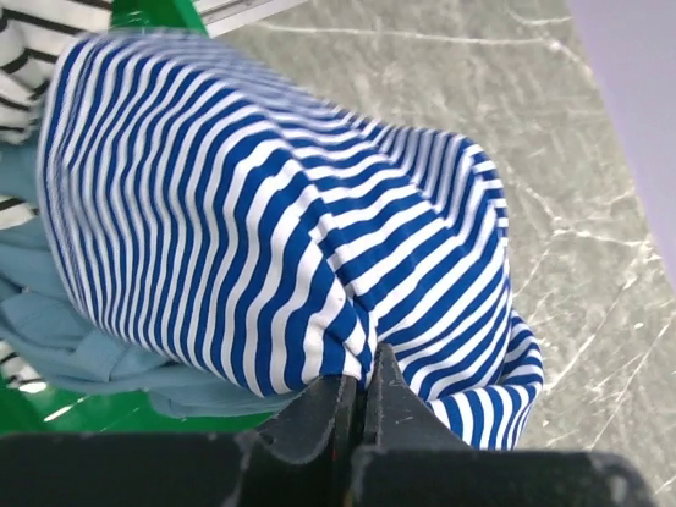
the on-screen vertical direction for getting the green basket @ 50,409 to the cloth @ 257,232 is up
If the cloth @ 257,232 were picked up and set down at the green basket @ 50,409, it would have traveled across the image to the left.
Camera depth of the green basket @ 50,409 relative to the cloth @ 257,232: farther.
